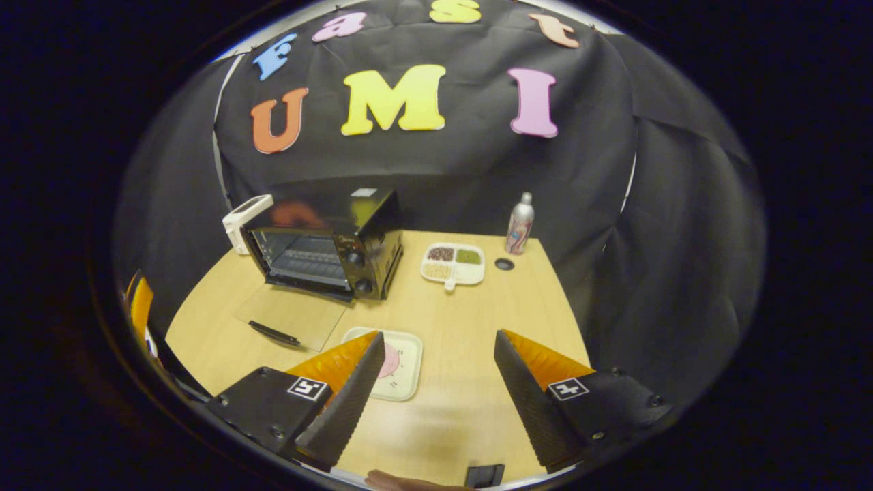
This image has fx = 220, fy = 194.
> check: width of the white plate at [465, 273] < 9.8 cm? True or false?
False.
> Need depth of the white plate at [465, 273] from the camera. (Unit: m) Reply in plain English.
Measured from the camera, the white plate at [465, 273] is 0.535 m away.
